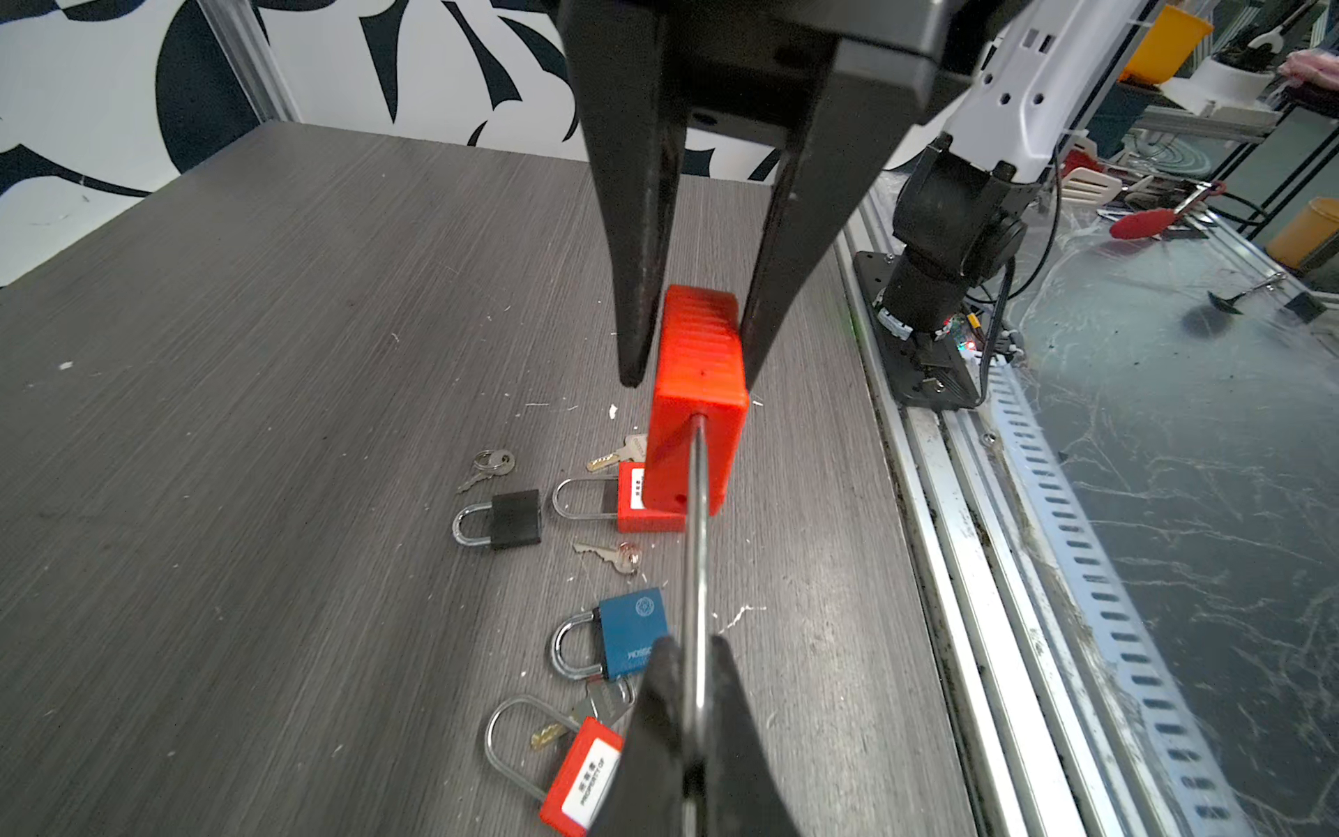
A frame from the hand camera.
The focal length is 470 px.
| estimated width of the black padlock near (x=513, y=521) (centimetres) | 3.1 |
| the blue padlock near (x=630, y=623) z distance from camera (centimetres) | 25.1 |
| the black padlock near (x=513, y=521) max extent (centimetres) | 5.6 |
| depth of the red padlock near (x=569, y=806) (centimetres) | 19.8 |
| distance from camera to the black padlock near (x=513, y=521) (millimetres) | 284 |
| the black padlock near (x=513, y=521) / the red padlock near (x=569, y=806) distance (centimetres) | 13.8 |
